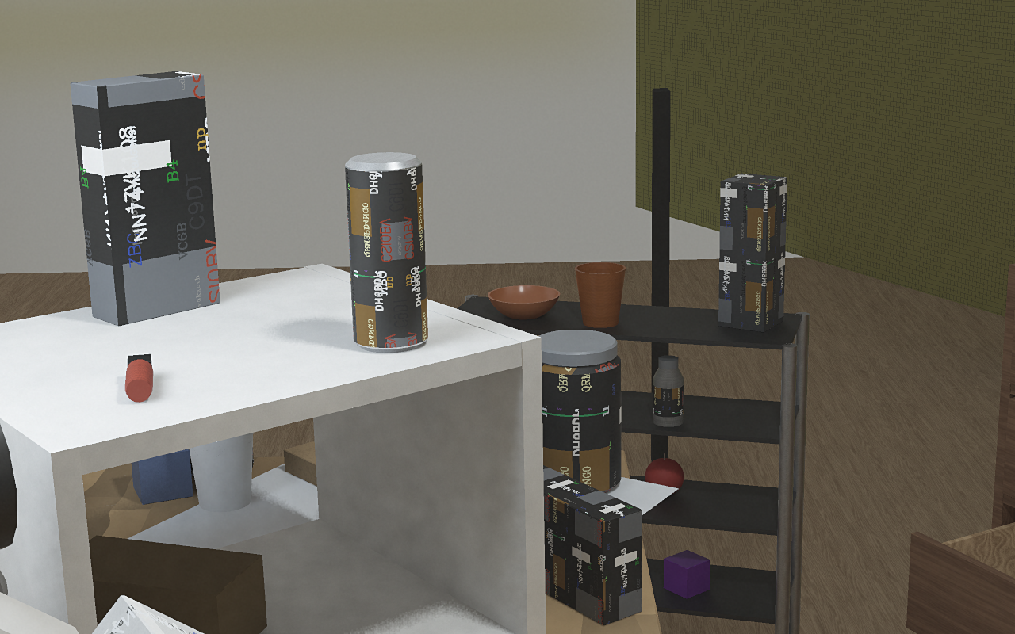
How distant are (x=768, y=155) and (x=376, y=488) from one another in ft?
15.911

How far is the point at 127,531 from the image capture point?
1.435 metres

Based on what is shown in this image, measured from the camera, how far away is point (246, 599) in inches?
45.89

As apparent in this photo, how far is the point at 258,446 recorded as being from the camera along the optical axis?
400.2 cm

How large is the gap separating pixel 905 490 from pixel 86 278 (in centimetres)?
333.8

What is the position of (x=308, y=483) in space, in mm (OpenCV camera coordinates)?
(-196, 164, 1539)

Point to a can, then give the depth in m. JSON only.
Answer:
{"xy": [387, 251], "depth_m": 1.069}

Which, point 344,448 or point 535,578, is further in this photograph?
point 344,448

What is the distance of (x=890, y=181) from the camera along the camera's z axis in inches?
212.71

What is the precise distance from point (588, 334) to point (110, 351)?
0.534m

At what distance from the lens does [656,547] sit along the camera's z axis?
3.343 meters

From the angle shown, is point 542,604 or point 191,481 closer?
point 542,604

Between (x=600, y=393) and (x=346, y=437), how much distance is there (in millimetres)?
257

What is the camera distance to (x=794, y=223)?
5.895 m

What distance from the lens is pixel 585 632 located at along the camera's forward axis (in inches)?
48.08

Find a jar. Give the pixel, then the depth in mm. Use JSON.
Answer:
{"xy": [582, 406], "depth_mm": 1459}

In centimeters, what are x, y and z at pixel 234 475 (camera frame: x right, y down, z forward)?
(-25.6, 14.8, 146.5)

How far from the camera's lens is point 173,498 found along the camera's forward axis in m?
1.505
